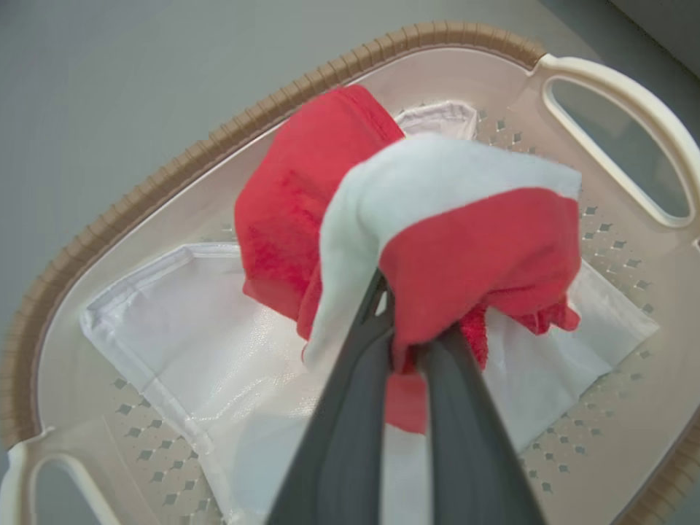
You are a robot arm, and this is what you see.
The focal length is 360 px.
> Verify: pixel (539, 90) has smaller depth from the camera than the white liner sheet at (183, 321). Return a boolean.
True
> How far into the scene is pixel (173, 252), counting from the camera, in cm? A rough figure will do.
Around 19 cm
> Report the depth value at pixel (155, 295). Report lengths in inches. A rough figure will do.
Around 8 in
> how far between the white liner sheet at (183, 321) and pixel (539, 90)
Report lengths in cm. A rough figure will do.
Around 23 cm
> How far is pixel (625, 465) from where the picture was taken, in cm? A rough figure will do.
Around 14 cm
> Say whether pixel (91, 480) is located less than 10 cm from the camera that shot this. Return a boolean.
False
